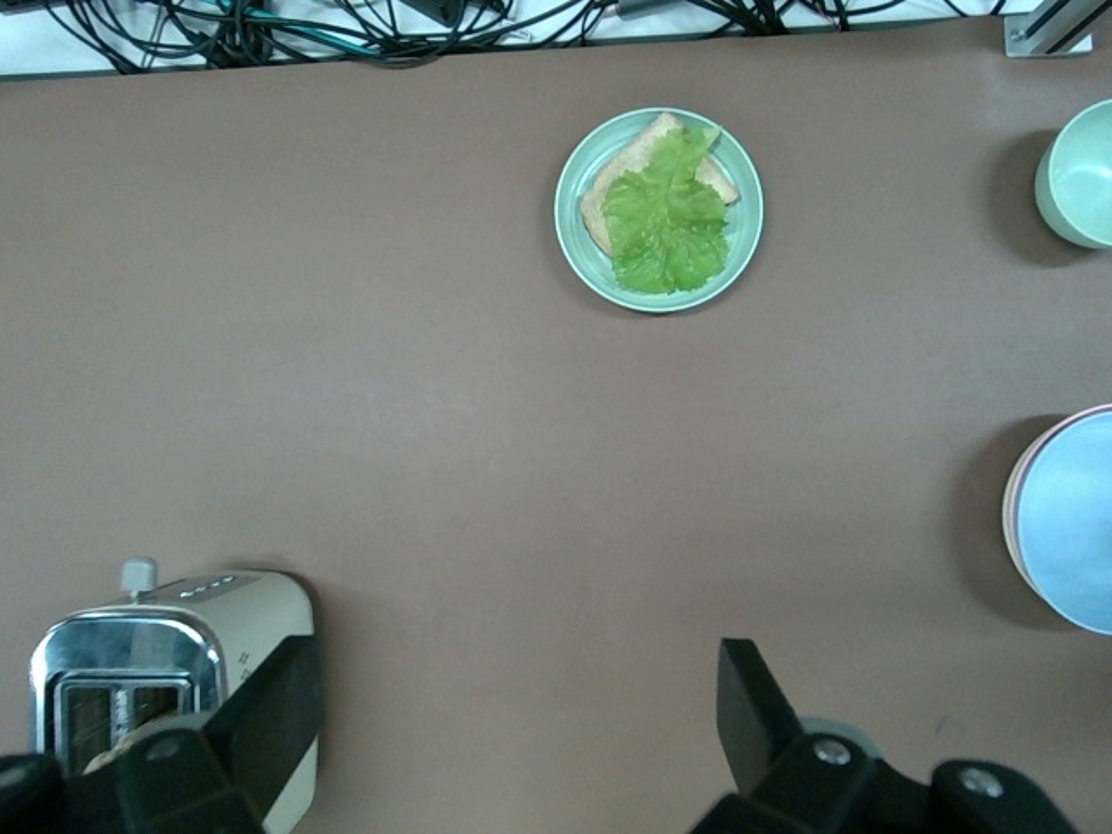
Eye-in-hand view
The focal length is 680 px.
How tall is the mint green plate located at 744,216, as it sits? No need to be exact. 2 centimeters.
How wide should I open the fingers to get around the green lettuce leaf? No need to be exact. 11 centimeters.
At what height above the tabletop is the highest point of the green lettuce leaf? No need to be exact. 4 centimeters.
